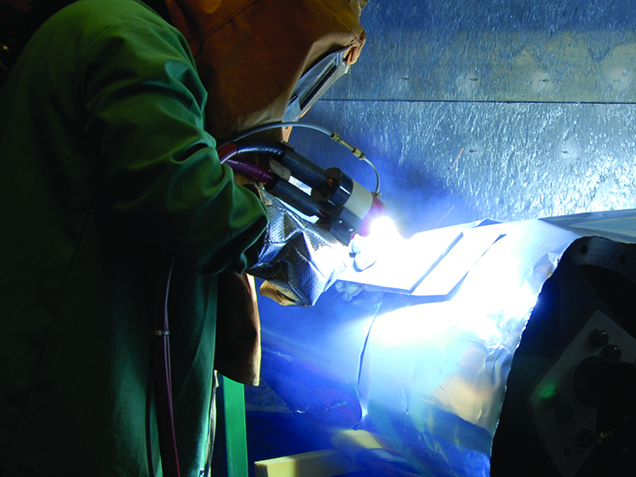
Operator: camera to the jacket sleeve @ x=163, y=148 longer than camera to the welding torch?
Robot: No.
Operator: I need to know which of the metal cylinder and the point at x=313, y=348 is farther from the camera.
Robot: point at x=313, y=348
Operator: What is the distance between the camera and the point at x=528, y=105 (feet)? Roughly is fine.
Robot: 10
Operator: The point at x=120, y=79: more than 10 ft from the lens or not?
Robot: No.
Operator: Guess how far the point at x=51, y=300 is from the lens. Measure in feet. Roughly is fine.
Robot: 6
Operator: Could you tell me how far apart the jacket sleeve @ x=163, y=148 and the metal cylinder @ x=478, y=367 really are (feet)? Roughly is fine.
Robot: 2
